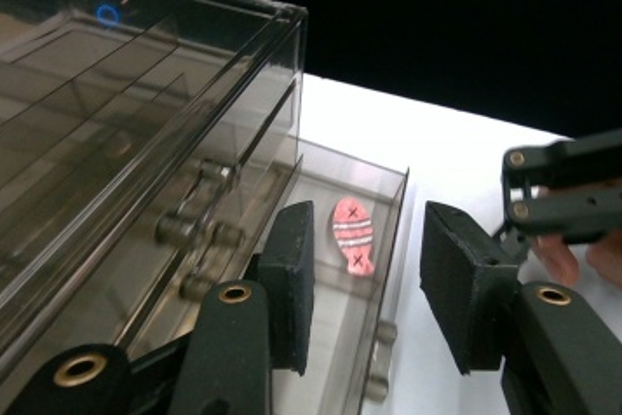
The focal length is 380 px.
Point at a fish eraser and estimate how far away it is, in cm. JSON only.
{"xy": [356, 238], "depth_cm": 22.2}
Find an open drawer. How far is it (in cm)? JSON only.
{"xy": [382, 229], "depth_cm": 23.2}
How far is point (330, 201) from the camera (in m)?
0.241
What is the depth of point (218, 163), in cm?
12.3
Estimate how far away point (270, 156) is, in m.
0.195
